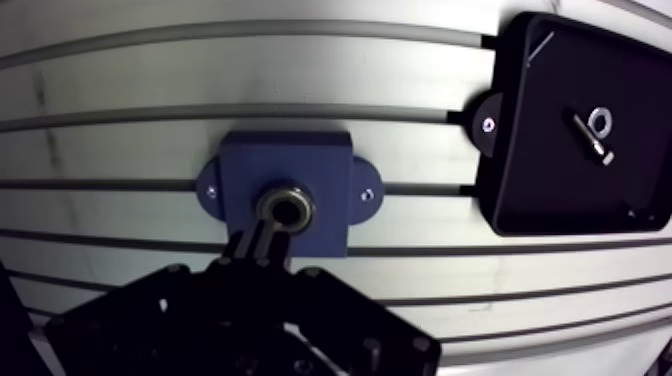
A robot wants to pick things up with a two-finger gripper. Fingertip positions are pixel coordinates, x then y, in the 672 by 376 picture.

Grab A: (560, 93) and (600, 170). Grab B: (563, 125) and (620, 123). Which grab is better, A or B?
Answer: A

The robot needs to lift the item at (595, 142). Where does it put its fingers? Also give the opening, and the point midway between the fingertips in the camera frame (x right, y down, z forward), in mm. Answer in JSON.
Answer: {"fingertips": [[567, 149], [617, 100]], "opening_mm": 56, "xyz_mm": [183, -52, 219]}

